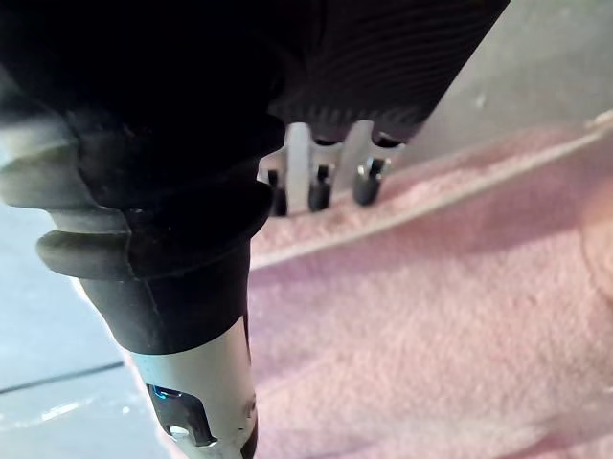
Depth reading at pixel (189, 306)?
Around 65mm.
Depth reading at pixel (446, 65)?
Around 72mm.
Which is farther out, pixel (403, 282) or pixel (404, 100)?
Pixel (403, 282).
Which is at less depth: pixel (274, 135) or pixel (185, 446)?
Pixel (274, 135).
